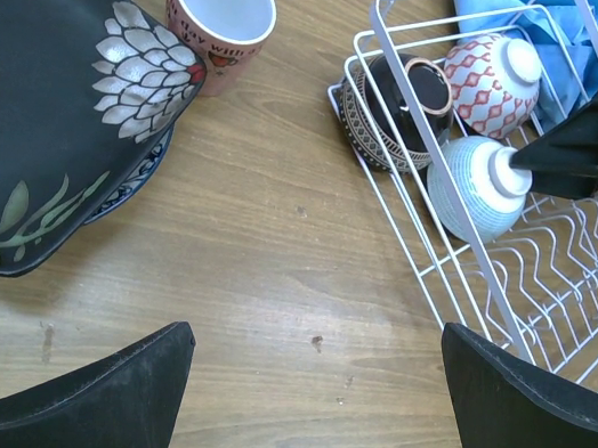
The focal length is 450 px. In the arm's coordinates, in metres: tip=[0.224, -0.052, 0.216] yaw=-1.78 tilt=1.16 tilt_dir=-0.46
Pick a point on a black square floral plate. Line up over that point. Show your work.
Black square floral plate: pixel (79, 81)
Going straight down, the gripper lands at: (189, 356)
Gap right in the picture ~ -0.089 m
Gap up in the picture ~ 0.162 m
Picture right, in the arm's axes = (cos(yaw), sin(yaw)) = (cos(-1.78), sin(-1.78)) = (-0.208, -0.978)
Picture up, in the arm's axes = (-sin(yaw), cos(yaw)) = (0.978, -0.208)
Move = gap right * picture right + gap up * picture up = -0.089 * (-0.208, -0.978) + 0.162 * (0.978, -0.208) = (0.177, 0.053) m
Target = tip + move = (0.224, -0.052) + (0.177, 0.053) = (0.401, 0.001) m
Distance to move = sqrt(0.177**2 + 0.053**2) = 0.185 m
Lined up to begin with (within 0.02 m)? 0.185 >= 0.02, so no
